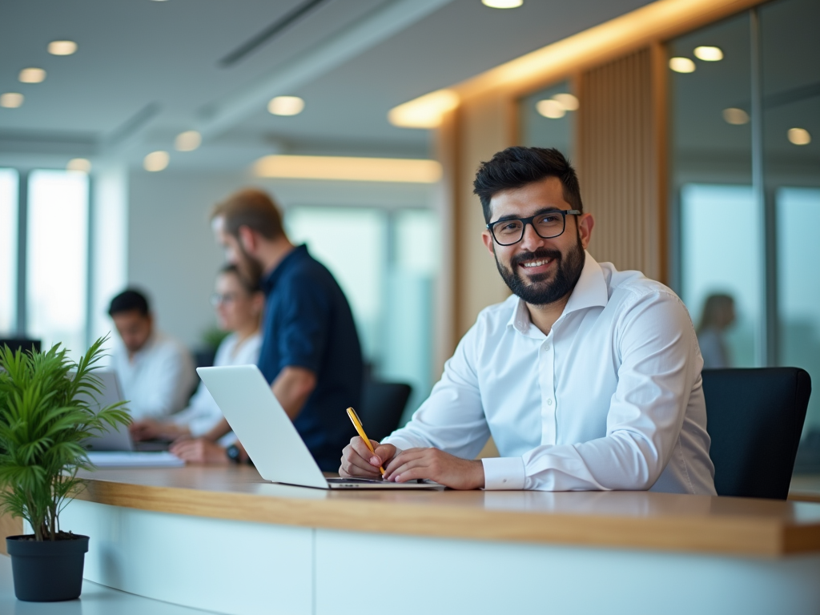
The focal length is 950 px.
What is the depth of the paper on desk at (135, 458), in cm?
277.3
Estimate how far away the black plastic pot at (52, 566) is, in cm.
190.3
